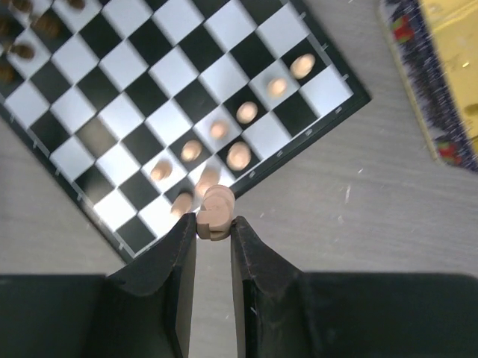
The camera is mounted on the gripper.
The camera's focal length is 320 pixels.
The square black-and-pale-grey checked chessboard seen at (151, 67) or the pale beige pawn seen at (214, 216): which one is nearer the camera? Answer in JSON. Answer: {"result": "pale beige pawn"}
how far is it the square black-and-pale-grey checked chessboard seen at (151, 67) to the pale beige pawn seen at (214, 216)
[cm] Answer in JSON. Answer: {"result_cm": 19.2}
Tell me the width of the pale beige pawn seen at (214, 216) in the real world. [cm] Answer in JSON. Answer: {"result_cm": 1.5}
